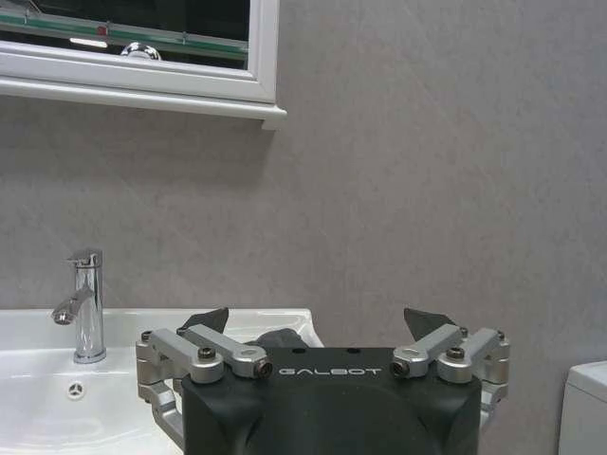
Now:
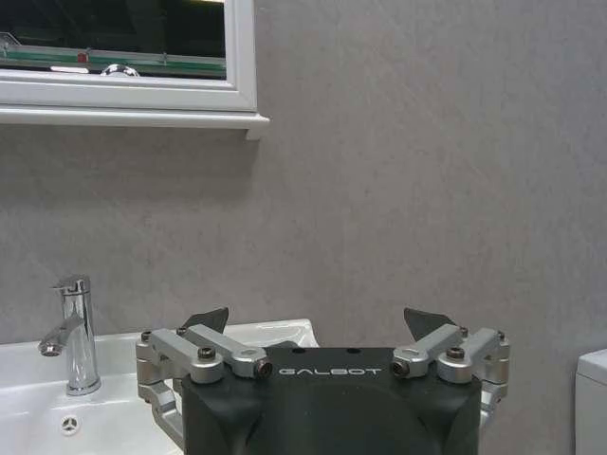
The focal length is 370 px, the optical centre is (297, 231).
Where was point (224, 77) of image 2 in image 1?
[244, 64]
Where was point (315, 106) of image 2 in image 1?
[331, 101]
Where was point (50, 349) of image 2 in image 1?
[63, 317]
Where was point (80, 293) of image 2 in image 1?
[92, 266]
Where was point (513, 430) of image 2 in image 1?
[499, 432]
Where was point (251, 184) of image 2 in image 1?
[263, 173]
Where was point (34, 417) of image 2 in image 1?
[43, 380]
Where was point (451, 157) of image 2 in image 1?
[462, 161]
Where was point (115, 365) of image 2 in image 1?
[120, 338]
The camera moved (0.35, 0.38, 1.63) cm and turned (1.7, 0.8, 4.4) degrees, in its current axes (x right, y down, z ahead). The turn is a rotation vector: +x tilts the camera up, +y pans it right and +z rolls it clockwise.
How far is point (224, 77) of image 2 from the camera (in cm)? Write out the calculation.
In image 1: (244, 64)
Lens distortion: small
Without the rotation = (244, 64) rotated by (-1.7, -0.8, -4.4) degrees = (227, 81)
Disparity in y = 81 − 77 = 4 px, too small to triangulate
Depth by eye ≈ 61.1 cm
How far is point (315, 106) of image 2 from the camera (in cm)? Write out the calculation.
In image 1: (331, 101)
Lens distortion: small
Without the rotation = (331, 101) rotated by (-1.7, -0.8, -4.4) degrees = (316, 111)
Disparity in y = 111 − 106 = 5 px, too small to triangulate
Depth by eye ≈ 73.6 cm
